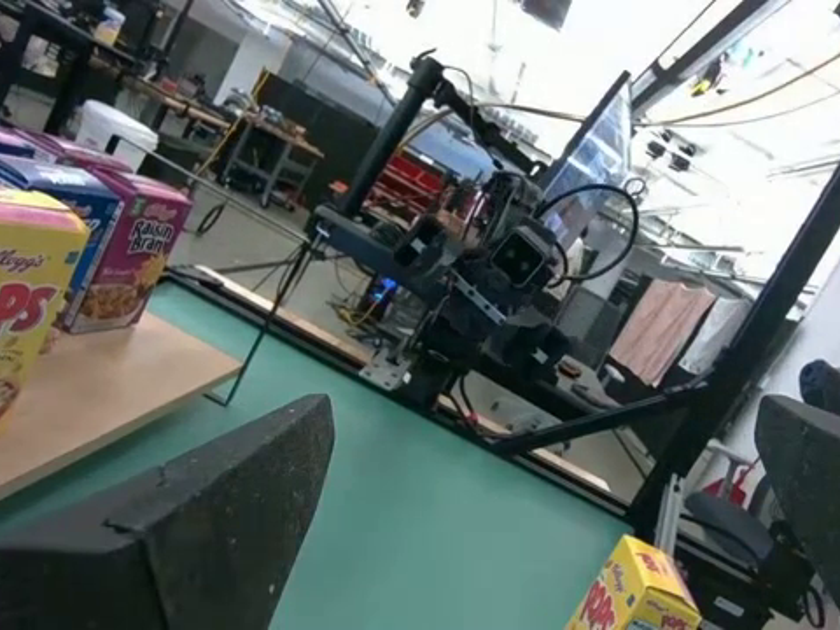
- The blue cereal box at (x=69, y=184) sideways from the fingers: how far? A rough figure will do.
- left: 27 centimeters
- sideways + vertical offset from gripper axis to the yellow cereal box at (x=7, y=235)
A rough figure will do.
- left: 22 centimeters, then up: 1 centimeter
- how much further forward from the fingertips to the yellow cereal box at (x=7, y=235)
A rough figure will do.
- 14 centimeters
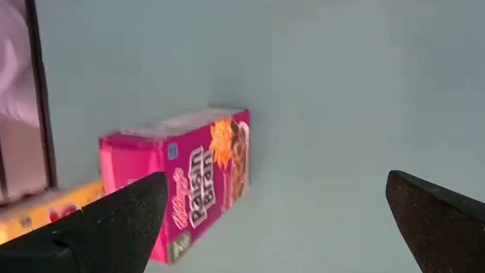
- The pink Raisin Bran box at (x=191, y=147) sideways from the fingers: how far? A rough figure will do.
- left: 5 centimeters
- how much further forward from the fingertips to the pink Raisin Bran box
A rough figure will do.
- 6 centimeters
